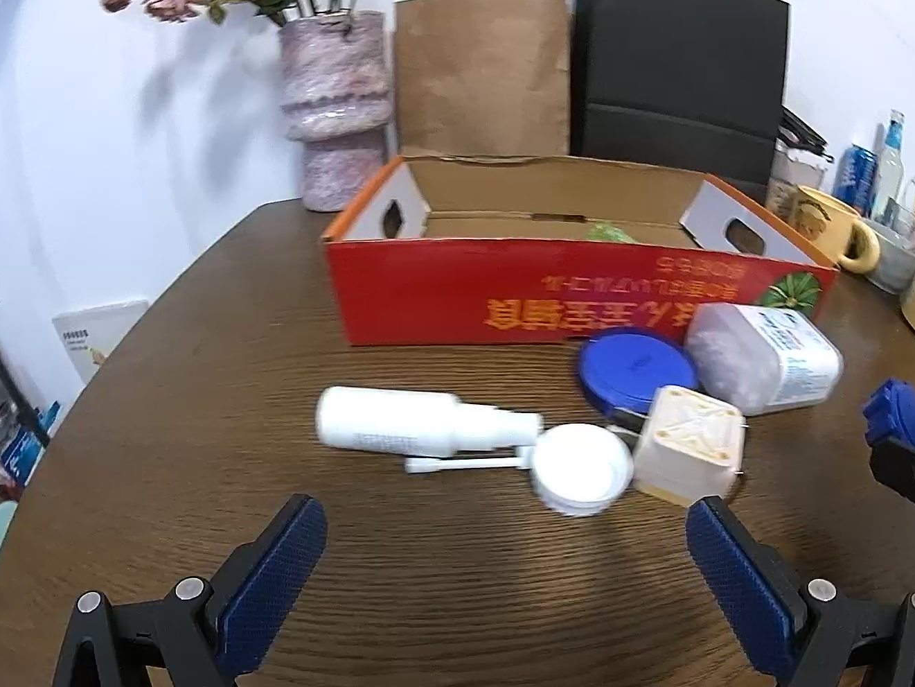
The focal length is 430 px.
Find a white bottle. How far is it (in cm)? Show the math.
Location: (395, 421)
Edge pixels: (315, 418), (539, 432)
Size in the image = sqrt((539 - 315)**2 + (432 - 418)**2) = 224 px
Physical size ~ 9.8 cm
Depth = focal length * physical size / size in the image = 430 * 9.8 / 224 = 18.8 cm
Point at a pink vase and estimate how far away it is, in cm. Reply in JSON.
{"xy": [339, 105], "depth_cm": 36.0}
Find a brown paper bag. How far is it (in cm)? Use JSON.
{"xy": [482, 72], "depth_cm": 39.6}
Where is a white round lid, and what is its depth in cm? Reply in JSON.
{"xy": [580, 465], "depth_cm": 16.8}
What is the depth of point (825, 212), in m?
0.379
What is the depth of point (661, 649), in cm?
12.1
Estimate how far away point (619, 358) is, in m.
0.225
